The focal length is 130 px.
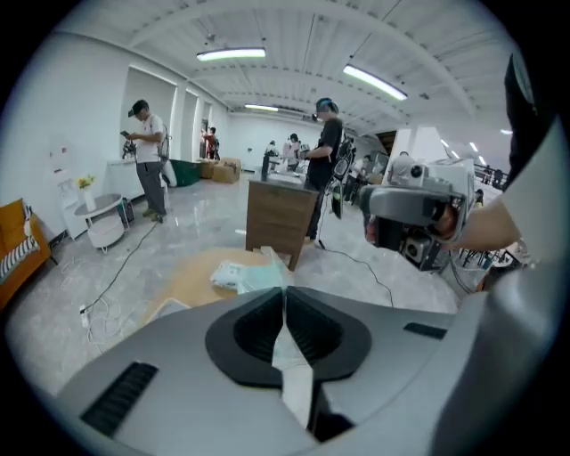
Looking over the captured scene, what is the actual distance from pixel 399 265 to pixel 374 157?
13.588 feet

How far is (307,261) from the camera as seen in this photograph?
1.420 meters

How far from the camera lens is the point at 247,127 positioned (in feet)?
14.970

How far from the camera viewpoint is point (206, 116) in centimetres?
357.3

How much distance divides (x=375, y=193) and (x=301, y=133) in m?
5.577

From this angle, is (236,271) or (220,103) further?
(220,103)

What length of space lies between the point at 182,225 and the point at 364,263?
8.027ft

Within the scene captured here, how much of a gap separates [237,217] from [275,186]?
1329 millimetres

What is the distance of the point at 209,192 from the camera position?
2769mm

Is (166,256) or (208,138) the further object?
(208,138)

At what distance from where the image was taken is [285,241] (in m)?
1.093

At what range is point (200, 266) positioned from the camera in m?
0.550

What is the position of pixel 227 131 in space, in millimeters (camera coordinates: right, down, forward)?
(-2295, -3772, 4704)

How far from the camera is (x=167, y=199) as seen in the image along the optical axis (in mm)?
2127

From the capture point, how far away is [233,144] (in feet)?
15.900

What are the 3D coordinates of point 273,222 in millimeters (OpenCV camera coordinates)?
(-70, -1, 1008)
